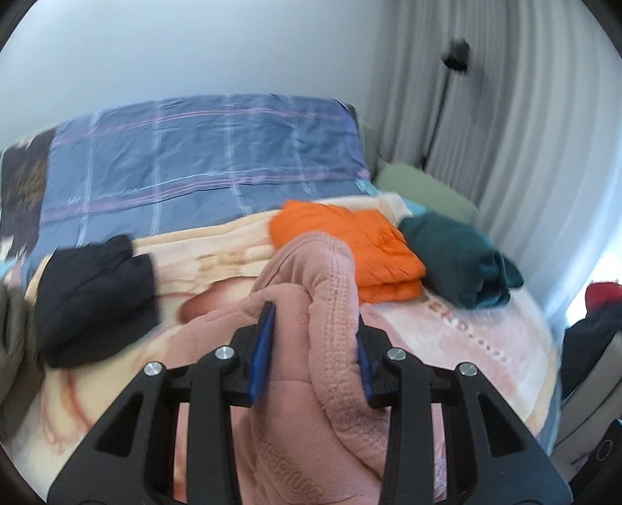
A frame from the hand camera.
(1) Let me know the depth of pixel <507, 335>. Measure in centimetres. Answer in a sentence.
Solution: Pixel <507, 335> is at a depth of 36 centimetres.
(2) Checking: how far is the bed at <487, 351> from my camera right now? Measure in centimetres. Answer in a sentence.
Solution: From the viewpoint of this photo, the bed at <487, 351> is 33 centimetres away.
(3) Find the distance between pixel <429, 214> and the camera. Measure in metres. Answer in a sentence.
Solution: In this image, the depth of pixel <429, 214> is roughly 0.53 metres.
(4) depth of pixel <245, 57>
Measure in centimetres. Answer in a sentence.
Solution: The camera is separated from pixel <245, 57> by 89 centimetres.
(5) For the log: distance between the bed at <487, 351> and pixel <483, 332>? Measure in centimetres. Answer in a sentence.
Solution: Measured in 3D, the distance from the bed at <487, 351> to pixel <483, 332> is 5 centimetres.
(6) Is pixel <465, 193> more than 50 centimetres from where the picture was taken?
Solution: Yes.
